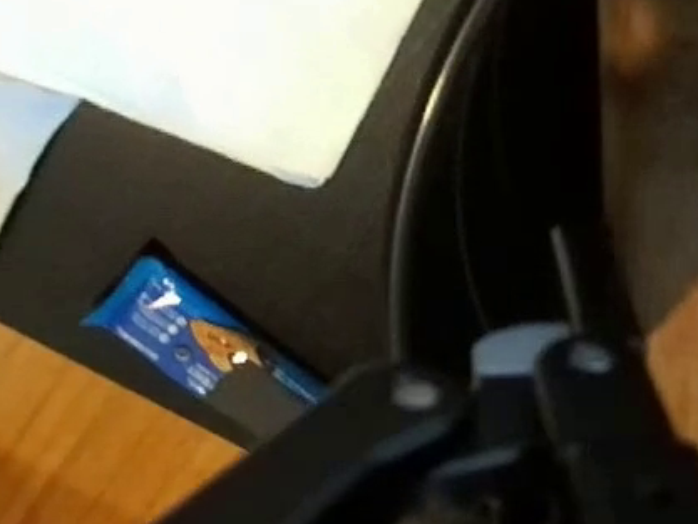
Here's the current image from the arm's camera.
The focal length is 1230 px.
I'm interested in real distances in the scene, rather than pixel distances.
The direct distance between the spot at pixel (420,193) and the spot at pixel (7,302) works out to 39.4 cm.
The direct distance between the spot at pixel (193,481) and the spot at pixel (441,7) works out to 123.6 cm.
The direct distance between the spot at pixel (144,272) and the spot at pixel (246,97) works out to 9.8 cm.
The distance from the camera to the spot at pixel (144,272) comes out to 56.5 cm.
